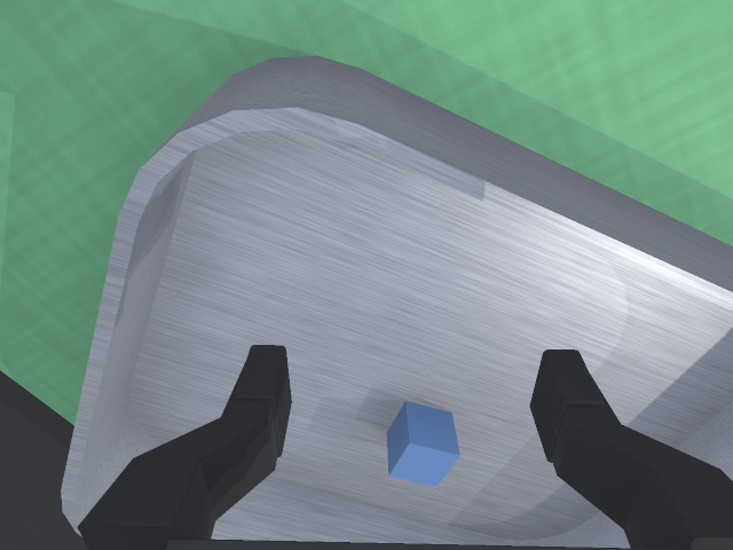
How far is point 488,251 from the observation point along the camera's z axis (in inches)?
7.99

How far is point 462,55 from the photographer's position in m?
0.166

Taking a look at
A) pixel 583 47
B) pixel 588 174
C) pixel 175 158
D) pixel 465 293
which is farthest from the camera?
pixel 465 293

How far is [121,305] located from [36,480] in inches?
14.17

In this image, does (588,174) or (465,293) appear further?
(465,293)

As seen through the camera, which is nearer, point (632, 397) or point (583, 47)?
point (583, 47)

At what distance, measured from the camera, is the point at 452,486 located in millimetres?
288

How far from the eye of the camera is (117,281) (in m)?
0.142

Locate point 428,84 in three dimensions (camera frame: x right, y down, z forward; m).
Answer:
(0.021, -0.063, 0.170)

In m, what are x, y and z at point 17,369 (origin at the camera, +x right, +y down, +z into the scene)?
(-0.164, 0.044, 0.241)

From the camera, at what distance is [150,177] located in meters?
0.125

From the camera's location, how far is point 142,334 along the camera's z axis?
21.8 cm

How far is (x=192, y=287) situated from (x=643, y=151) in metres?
0.180

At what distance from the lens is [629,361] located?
0.236 metres

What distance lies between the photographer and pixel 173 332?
0.225 meters

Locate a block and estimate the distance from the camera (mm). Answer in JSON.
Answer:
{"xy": [422, 444], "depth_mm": 231}

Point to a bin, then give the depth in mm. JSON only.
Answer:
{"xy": [393, 312], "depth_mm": 219}

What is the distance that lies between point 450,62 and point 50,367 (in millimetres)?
221

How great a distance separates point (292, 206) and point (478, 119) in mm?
73
